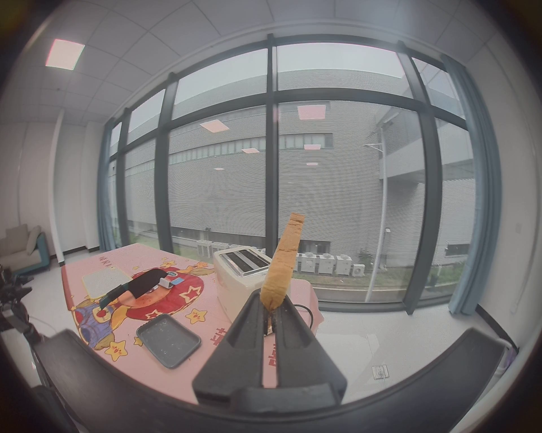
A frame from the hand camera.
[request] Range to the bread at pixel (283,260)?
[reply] about 8.3 cm
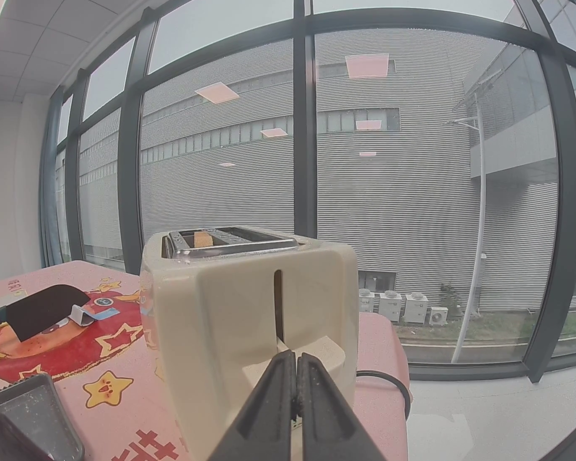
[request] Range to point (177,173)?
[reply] about 144.3 cm
